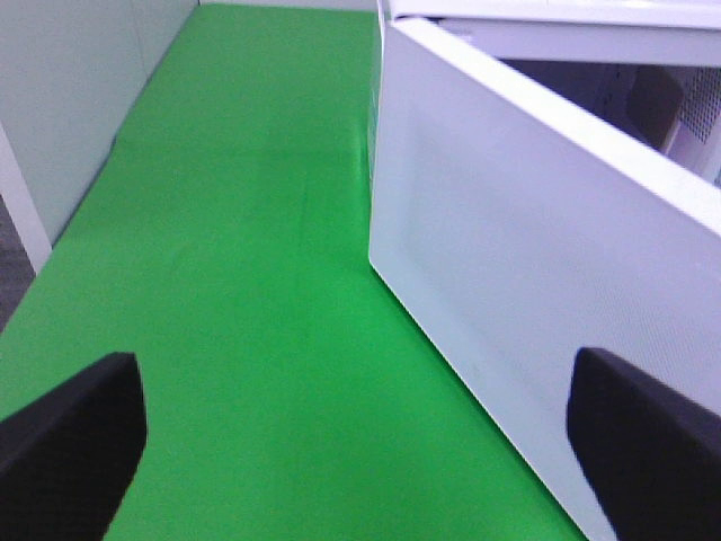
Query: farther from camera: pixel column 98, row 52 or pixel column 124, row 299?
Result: pixel column 98, row 52
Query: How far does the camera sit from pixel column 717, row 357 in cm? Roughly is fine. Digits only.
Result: 25
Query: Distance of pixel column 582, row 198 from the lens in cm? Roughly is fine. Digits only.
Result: 30
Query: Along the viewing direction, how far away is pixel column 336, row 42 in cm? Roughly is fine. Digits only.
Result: 104
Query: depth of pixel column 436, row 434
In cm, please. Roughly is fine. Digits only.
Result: 45
